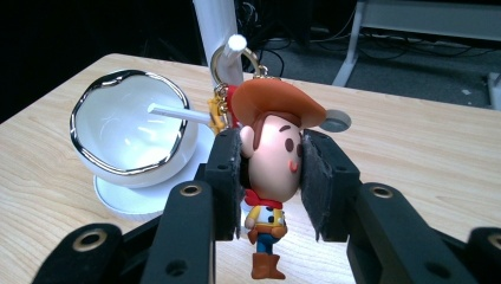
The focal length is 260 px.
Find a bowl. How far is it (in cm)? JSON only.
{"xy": [135, 144], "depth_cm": 32.9}
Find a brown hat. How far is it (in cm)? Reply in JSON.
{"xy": [264, 95], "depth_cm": 9.8}
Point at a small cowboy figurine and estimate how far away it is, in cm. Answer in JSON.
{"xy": [275, 110], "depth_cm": 10.3}
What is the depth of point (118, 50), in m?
1.33
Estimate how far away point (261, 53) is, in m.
1.79
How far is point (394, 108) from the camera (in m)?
0.38
